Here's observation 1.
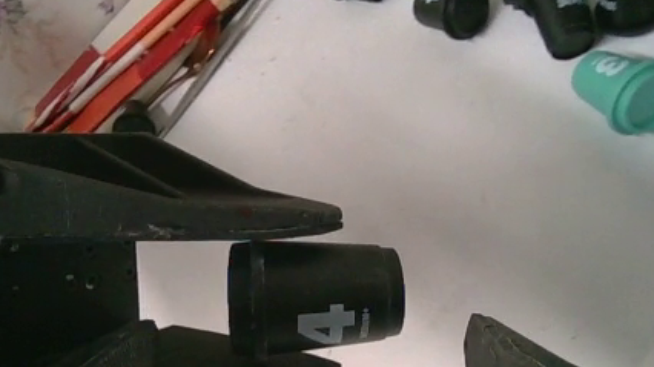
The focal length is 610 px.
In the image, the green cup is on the right.
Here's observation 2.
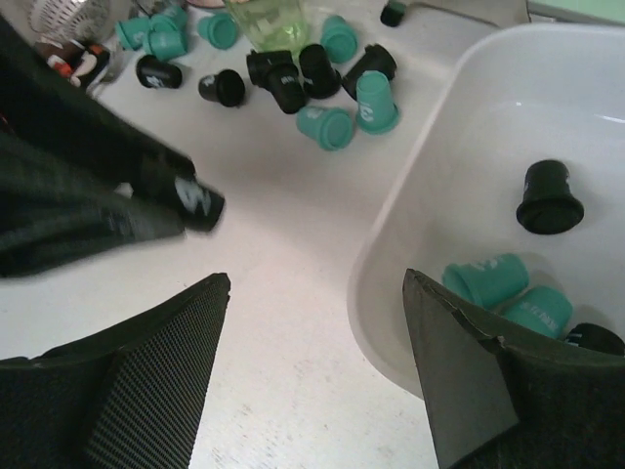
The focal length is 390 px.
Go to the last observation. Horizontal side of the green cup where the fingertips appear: right
